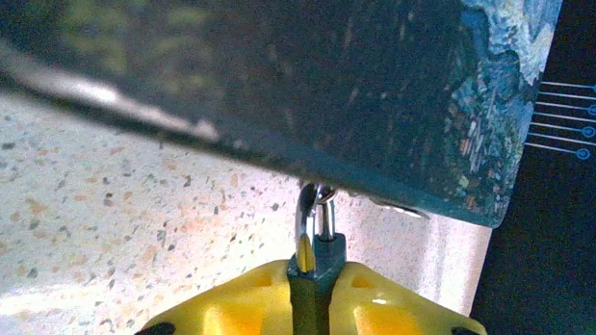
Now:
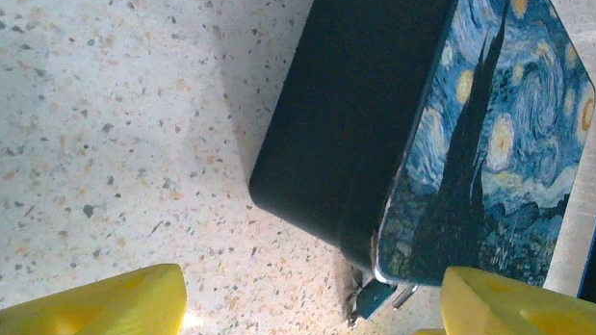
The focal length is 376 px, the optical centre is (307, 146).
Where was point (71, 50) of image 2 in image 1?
out of view
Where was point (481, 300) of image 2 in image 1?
on the gripper
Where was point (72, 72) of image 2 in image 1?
out of view
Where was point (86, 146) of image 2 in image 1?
out of view
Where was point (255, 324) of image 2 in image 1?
out of view
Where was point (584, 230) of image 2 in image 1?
hidden
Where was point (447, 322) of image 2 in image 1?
on the gripper
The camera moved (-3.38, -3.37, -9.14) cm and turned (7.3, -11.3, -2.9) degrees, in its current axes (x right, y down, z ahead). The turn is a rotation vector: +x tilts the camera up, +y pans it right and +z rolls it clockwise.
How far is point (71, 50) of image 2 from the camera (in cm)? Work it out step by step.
Match in image 1: out of view, so can't triangulate
Depth by eye ≈ 11.6 cm
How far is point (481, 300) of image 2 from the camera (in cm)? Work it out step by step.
Match in image 1: it moves with the camera, so can't triangulate
Depth by eye ≈ 7.2 cm
